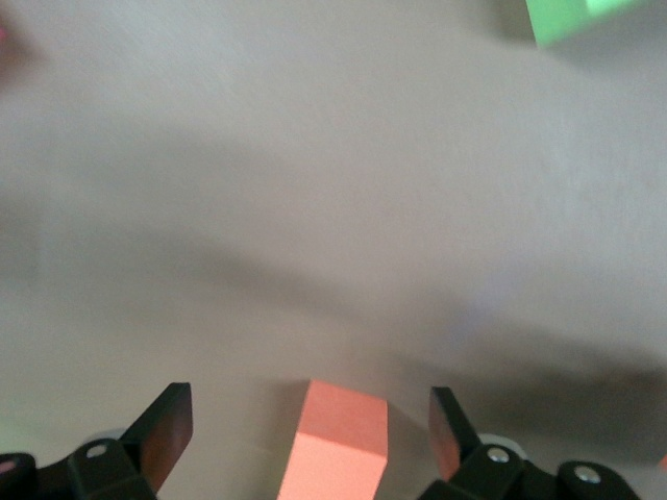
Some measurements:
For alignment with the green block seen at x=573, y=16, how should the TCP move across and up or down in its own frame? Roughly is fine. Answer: right by 0.13 meters, up by 0.18 meters
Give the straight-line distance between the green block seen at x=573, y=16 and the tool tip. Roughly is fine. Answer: ~0.22 meters
